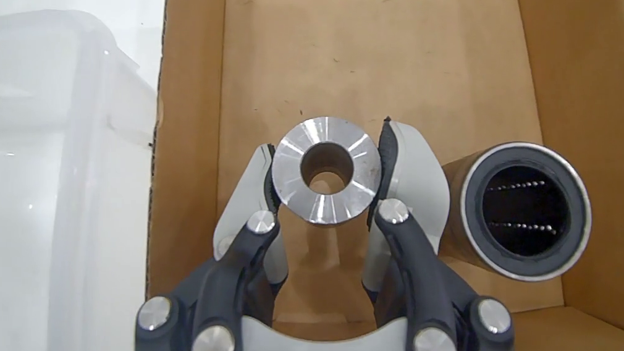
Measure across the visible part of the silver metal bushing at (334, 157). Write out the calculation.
Actual size ≈ 3.9 cm
Opposite edges: (297, 214), (356, 125)
Apparent size = √((356 - 297)² + (214 - 125)²) = 107 px
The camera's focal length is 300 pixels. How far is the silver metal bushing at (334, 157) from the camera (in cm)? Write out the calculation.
Depth = focal length × actual size / apparent size = 300 × 3.9 / 107 = 10.9 cm
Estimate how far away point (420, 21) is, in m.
0.198
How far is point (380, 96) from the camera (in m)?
0.188
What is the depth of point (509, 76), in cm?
19.2
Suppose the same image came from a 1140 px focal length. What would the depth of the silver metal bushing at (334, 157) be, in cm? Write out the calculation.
Depth = focal length × actual size / apparent size = 1140 × 3.9 / 107 = 41.6 cm
